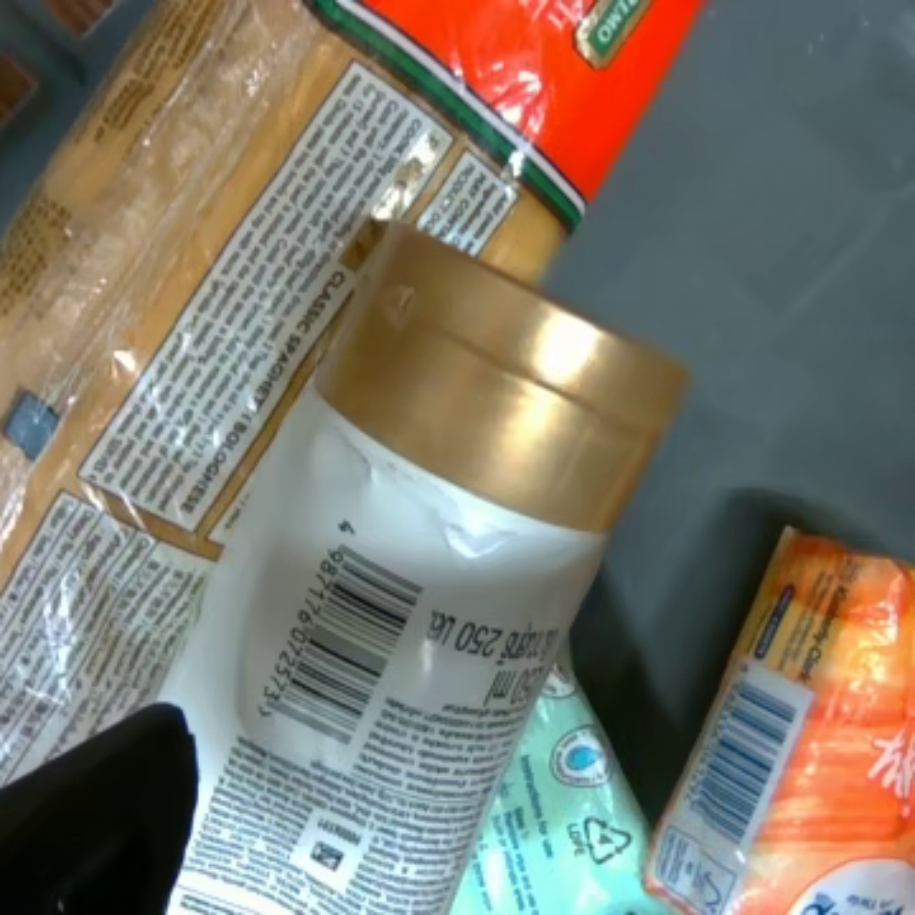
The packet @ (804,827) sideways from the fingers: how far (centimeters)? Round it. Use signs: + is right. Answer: +4
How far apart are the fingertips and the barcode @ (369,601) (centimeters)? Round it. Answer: 3
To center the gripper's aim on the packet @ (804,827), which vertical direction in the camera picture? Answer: down
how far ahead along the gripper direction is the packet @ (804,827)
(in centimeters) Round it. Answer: 3
